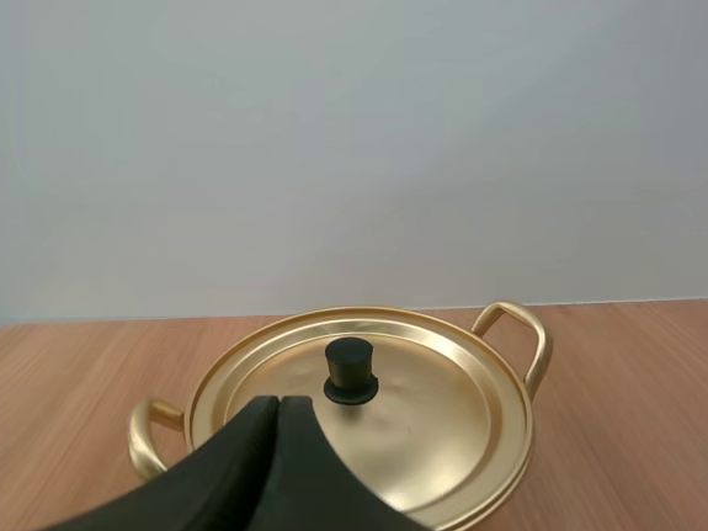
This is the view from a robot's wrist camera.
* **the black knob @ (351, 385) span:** 3.2 centimeters
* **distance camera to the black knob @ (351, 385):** 22.9 centimeters
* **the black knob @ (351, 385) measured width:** 2.0 centimeters
